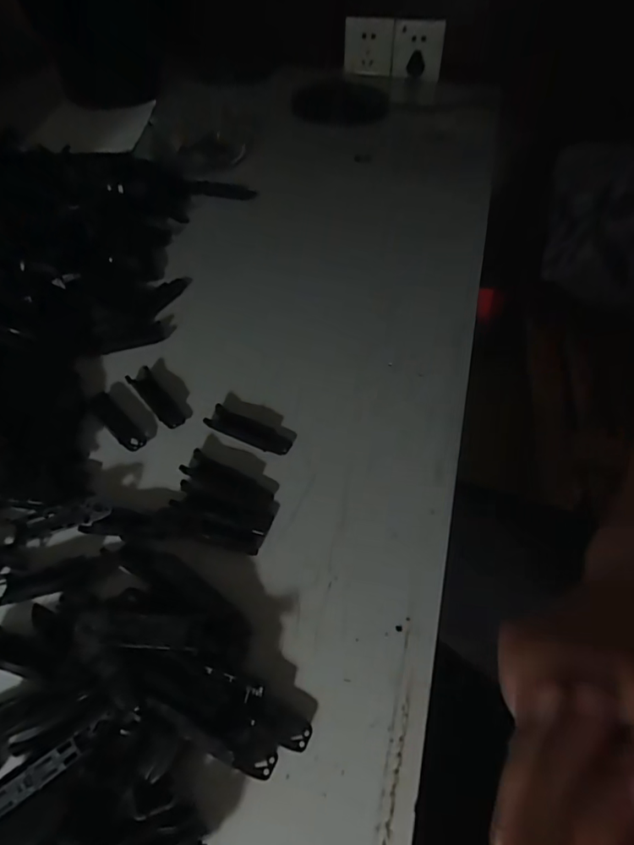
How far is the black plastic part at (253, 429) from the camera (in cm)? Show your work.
Opposite edges: (204, 417), (286, 454)
Real size: about 6.4 cm
Size in the image = sqrt((286 - 204)^2 + (454 - 417)^2) = 90 px
Focal length: about 510 px
Depth = focal length * real size / size in the image = 510 * 6.4 / 90 = 36.3 cm
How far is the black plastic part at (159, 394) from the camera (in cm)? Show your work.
Opposite edges: (137, 375), (179, 426)
Real size: about 4.9 cm
Size in the image = sqrt((179 - 137)^2 + (426 - 375)^2) = 66 px
Depth = focal length * real size / size in the image = 510 * 4.9 / 66 = 37.9 cm
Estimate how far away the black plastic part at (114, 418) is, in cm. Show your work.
Opposite edges: (93, 396), (140, 448)
Real size: about 5.1 cm
Size in the image = sqrt((140 - 93)^2 + (448 - 396)^2) = 70 px
Depth = focal length * real size / size in the image = 510 * 5.1 / 70 = 37.2 cm
